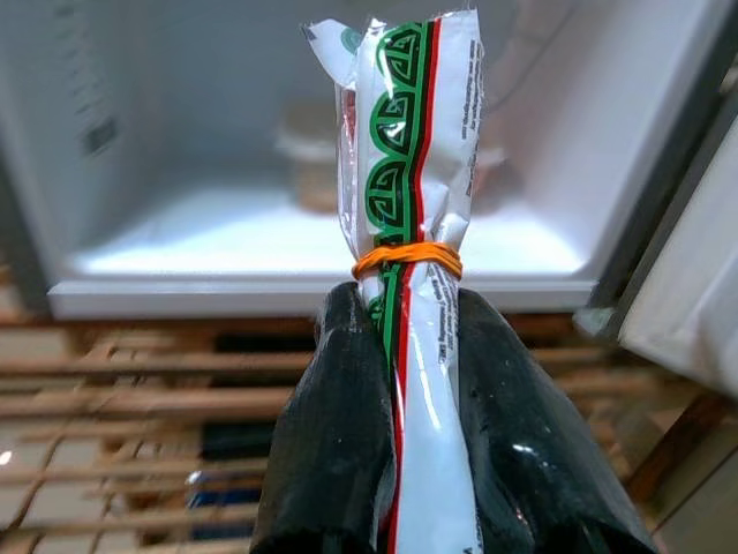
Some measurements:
Of the two, the rubber-banded packet at (409,173) and the surface at (452,494), which is closest to the camera? Answer: the surface at (452,494)
Tell me the distance from the camera to the surface at (378,136). Report lengths in mm. Answer: around 83 mm
I wonder if the surface at (438,484) is further away from the camera than the fridge at (69,173). True or false? Answer: false
I'm wondering how far the surface at (537,225) is from the rubber-banded packet at (409,173). Report lengths in mm. Answer: around 321 mm
If I'm looking through this camera, how far away is the surface at (564,151) in mm? Answer: around 359 mm
Pick the nearer of the surface at (537,225) and the surface at (611,284). Answer: the surface at (611,284)
